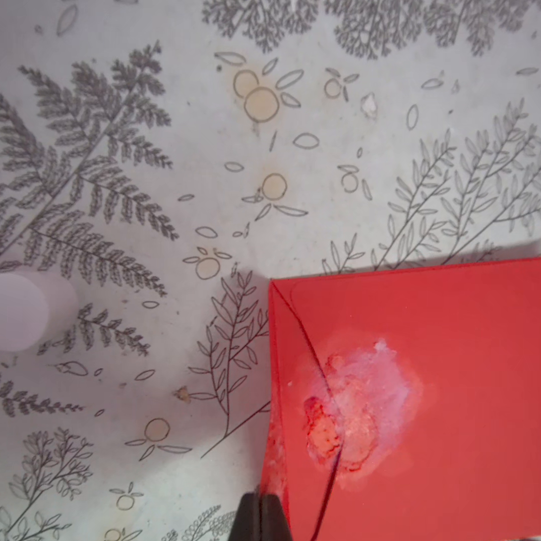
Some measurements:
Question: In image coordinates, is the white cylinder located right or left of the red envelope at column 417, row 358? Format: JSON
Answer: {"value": "left"}

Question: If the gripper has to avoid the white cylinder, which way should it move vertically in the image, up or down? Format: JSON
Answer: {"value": "down"}

